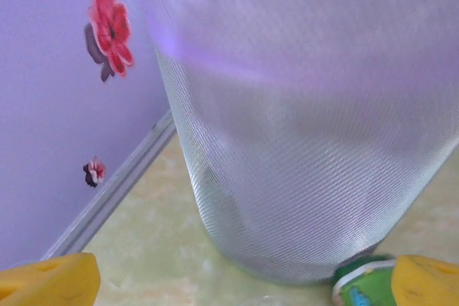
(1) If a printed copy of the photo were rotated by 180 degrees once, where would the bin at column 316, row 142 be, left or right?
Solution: Left
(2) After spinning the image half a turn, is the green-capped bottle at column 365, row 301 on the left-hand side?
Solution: Yes
